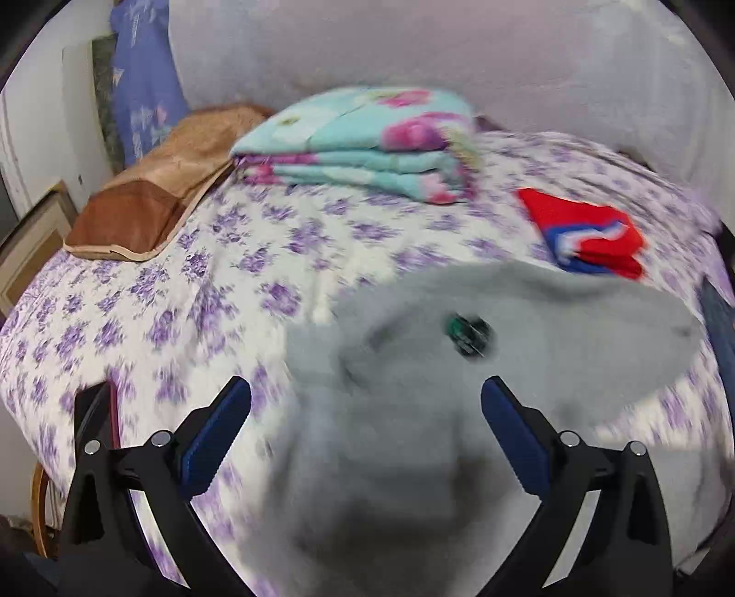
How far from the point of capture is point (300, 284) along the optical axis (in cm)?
30.1

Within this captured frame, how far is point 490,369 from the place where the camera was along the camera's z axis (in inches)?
8.97

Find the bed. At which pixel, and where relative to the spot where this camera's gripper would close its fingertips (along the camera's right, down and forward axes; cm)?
(138, 299), offset (-29.9, -4.0, 15.5)

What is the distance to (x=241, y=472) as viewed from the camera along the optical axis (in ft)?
0.568

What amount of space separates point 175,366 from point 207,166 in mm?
414

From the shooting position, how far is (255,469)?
0.177 m

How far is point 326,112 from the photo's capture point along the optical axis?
451 millimetres

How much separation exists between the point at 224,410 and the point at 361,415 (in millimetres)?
143

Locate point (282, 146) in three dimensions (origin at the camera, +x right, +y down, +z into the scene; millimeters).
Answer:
(-142, -269, 417)

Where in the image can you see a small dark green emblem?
(467, 334)

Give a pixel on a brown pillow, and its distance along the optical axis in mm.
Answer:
(152, 193), 350 mm

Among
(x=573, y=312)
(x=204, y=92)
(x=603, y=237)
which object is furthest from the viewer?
(x=204, y=92)

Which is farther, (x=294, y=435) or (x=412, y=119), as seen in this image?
(x=412, y=119)

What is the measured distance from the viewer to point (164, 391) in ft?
0.688

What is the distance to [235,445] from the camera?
18.7cm

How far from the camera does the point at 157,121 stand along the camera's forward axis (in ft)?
2.335

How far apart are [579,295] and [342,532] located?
0.381m

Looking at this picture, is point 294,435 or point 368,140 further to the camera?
point 368,140

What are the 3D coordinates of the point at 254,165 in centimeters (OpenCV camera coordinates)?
(-20.6, -25.7, 45.2)

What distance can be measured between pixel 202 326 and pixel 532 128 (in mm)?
873
